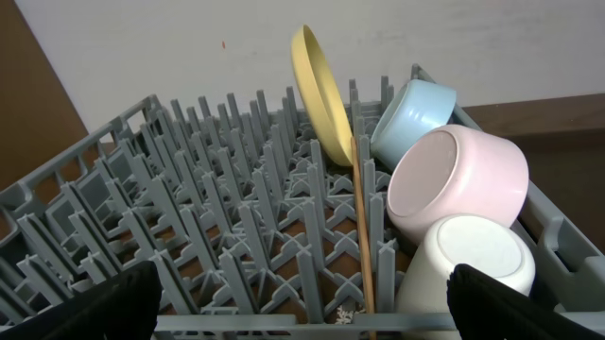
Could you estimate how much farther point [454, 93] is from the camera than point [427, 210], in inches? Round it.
4 in

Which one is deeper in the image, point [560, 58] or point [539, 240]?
point [560, 58]

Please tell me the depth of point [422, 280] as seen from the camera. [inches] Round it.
7 in

